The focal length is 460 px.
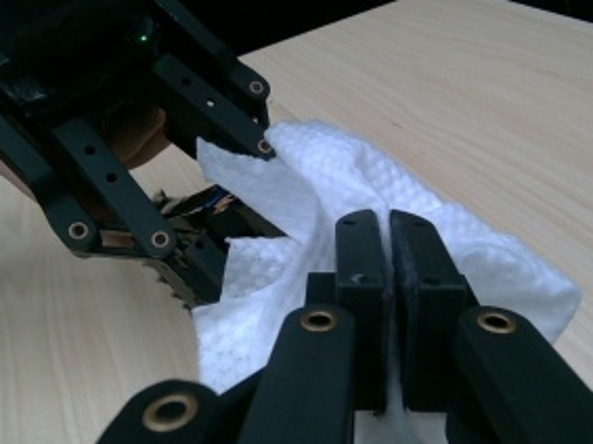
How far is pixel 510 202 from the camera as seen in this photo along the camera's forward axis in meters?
0.27

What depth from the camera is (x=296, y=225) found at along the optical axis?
0.13 metres

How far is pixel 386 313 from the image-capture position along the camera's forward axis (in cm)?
7.6

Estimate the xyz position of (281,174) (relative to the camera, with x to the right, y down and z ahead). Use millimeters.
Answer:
(-4, -14, 140)

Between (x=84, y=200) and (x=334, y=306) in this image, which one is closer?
(x=334, y=306)

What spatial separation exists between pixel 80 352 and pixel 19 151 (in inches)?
5.70

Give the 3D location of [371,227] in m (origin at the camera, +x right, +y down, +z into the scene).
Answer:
(0.016, 0.001, 0.095)

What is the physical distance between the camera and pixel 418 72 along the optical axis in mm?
402

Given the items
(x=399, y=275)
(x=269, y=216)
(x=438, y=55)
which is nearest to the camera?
(x=399, y=275)

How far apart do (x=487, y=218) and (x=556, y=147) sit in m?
0.09

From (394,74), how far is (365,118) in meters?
0.08

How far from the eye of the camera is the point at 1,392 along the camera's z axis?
235mm

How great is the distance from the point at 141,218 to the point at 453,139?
24.9 cm

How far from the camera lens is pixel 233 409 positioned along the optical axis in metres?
0.06

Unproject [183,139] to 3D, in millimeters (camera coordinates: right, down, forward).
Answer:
(-46, -34, 191)

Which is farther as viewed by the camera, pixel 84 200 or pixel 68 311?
pixel 68 311

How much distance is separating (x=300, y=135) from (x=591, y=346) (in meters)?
0.17

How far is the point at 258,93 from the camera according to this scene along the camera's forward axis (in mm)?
163

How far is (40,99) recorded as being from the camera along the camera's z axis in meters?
0.14

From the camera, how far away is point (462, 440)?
0.07 m

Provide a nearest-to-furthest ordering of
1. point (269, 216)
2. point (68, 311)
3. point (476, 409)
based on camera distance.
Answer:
point (476, 409) < point (269, 216) < point (68, 311)

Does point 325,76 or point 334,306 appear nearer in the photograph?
point 334,306

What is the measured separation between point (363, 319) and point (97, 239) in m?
0.10
